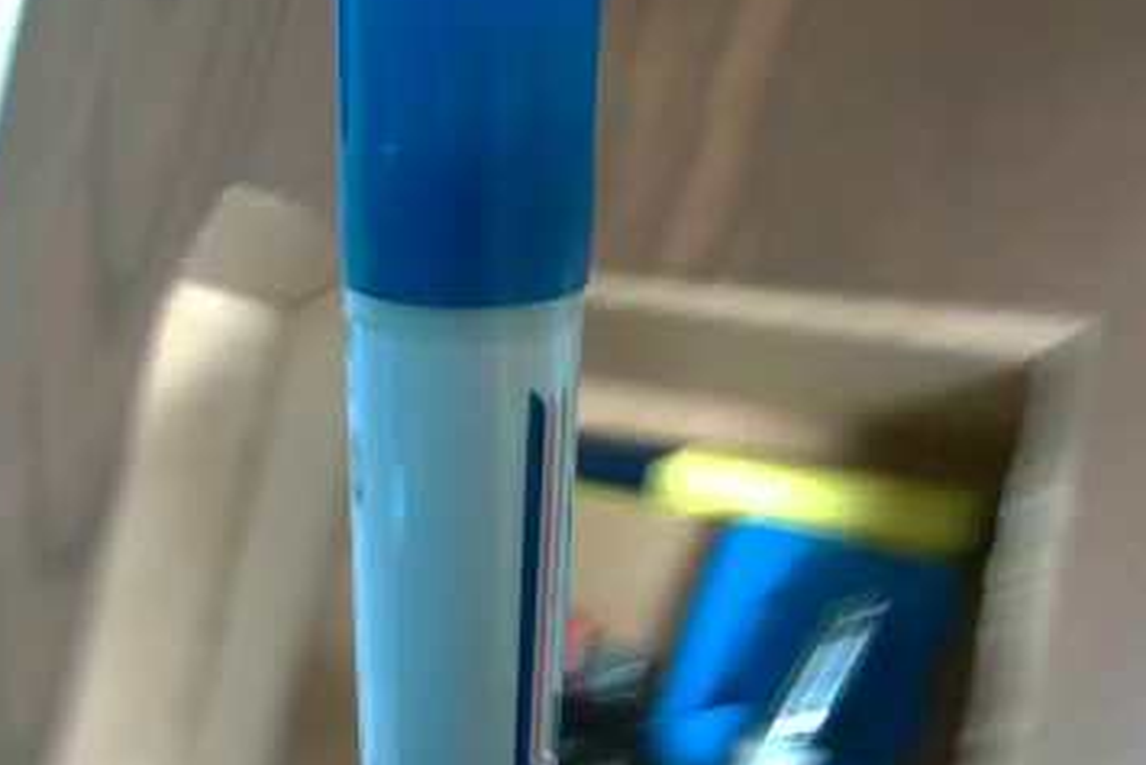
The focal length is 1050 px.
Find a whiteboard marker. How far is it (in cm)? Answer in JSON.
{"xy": [469, 24], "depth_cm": 5.6}
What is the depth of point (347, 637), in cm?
34.8
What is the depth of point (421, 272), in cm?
6.2
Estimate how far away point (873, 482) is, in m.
0.254
